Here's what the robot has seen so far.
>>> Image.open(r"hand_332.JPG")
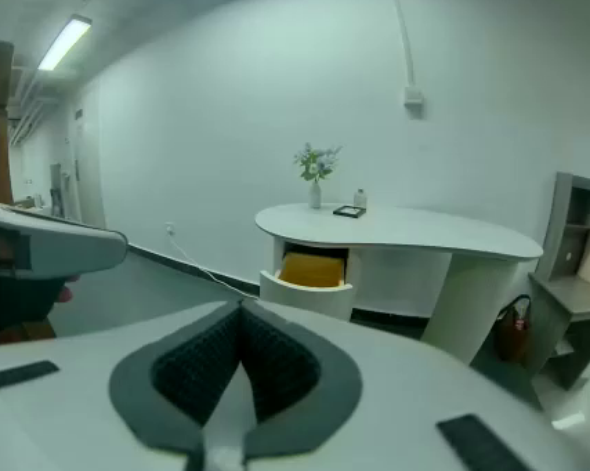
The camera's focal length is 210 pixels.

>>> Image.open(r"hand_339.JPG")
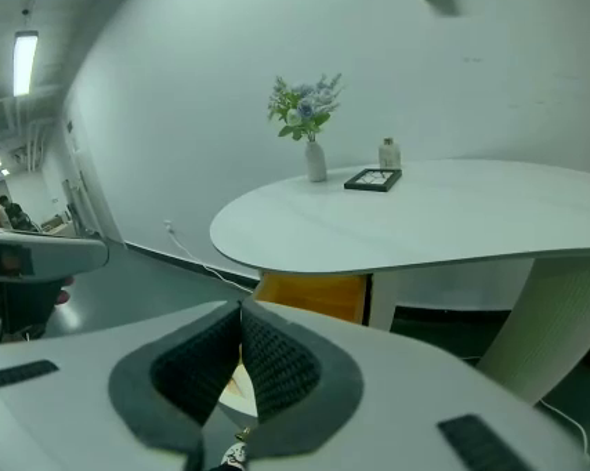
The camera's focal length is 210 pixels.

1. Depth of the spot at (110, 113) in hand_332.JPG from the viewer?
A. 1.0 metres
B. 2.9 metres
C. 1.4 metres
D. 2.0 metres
C.
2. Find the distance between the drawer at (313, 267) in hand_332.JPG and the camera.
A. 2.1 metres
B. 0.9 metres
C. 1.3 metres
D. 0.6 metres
B.
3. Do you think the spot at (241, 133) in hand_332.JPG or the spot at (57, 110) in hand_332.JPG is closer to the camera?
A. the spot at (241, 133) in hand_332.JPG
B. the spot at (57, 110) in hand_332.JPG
A.
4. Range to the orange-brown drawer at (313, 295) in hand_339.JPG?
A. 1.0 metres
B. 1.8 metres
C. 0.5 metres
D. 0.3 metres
C.
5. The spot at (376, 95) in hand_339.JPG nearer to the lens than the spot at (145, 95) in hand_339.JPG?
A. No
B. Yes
B.
